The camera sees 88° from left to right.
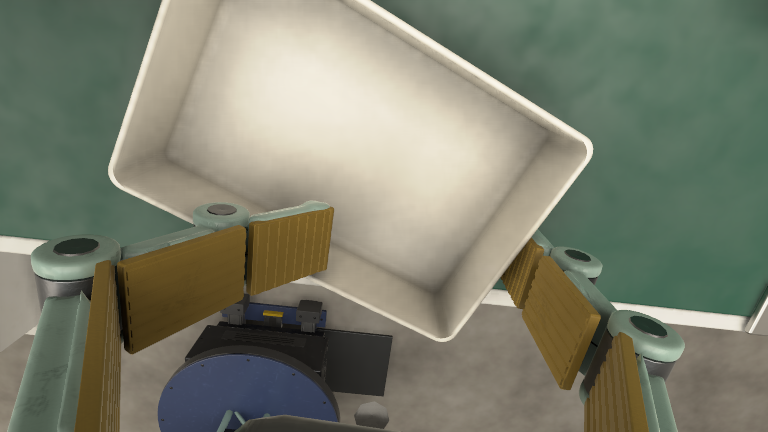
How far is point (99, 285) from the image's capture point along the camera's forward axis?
10.4 centimetres

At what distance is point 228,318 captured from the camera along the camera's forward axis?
1.23 m

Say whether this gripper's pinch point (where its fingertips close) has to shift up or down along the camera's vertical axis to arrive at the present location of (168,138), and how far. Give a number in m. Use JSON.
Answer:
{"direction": "up", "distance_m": 0.050}

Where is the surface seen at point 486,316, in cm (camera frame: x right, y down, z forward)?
(32.3, 31.7, 126.4)

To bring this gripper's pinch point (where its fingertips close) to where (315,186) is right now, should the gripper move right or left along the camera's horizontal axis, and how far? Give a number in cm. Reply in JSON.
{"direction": "left", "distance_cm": 4.0}

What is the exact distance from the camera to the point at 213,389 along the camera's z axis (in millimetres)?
1044

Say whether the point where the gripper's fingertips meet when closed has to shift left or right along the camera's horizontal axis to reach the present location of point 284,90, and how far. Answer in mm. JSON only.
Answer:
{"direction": "left", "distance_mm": 53}

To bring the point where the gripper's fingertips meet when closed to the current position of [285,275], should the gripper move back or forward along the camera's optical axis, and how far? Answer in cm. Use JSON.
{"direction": "back", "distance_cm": 3.1}

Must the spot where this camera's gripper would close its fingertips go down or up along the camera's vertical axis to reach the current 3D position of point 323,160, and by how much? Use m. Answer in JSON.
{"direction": "up", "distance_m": 0.040}

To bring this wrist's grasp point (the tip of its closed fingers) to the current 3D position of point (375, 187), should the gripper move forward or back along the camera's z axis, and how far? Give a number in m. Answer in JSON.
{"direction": "forward", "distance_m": 0.020}

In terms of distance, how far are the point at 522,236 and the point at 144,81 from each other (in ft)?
0.57

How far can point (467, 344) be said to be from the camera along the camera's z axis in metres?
1.30

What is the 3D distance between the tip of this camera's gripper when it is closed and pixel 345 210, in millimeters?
37

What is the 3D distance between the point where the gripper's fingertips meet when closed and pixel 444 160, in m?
0.05

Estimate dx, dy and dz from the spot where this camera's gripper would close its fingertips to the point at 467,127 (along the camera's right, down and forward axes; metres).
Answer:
(0.042, -0.057, 0.008)

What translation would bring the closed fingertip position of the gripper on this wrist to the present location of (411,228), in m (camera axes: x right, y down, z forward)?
(0.014, -0.002, 0.029)

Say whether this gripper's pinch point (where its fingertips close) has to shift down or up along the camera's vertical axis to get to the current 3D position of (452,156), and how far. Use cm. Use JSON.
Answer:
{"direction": "up", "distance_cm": 4.2}

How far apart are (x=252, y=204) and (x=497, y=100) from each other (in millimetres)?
143

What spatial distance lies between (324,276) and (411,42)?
11.8 centimetres

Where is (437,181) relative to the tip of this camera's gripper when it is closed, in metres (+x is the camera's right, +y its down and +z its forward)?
(0.028, -0.029, 0.018)
